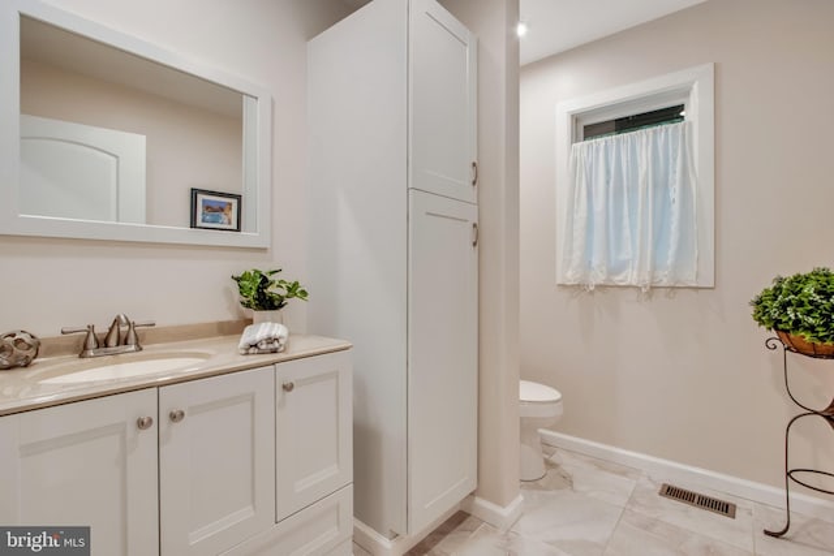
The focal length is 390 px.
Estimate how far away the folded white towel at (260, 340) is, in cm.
126.9
